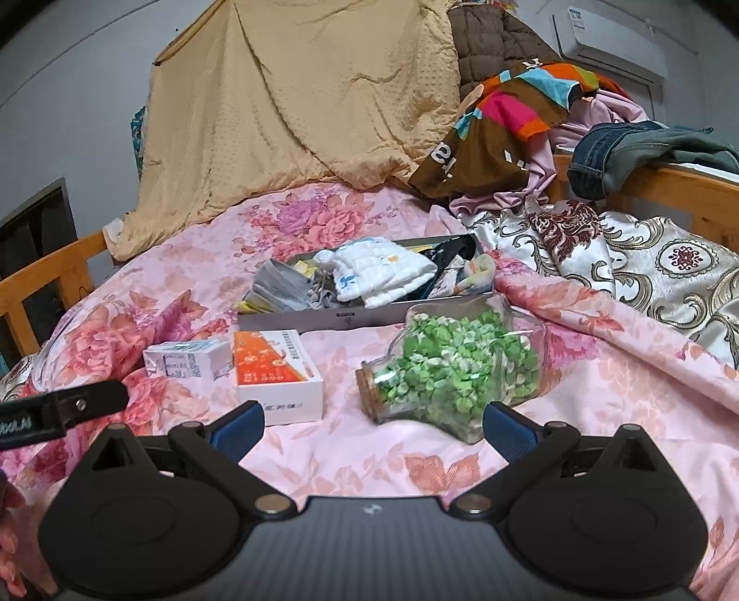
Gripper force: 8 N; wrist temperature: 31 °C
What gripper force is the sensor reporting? 8 N
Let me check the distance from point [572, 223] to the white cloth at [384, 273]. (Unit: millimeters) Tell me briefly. Approximately 296 millimetres.
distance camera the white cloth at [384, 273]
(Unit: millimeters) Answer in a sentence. The camera is 410 millimetres from the white cloth at [384, 273].
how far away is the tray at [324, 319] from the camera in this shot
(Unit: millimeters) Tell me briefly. Looks like 436 millimetres.
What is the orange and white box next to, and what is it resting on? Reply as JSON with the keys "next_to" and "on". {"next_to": "a smaller white box", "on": "pink floral fabric"}
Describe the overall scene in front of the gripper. The black gripper with blue pads faces a surface covered in pink floral fabric, with a few small items and a container of folded cloths on it. Behind them, more fabrics and clothes are draped over wooden rails and a tall covered shape, and an air conditioner hangs on the wall.
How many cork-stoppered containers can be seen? There is one cork-stoppered container.
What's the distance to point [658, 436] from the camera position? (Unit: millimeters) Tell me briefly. About 182 millimetres from the camera.
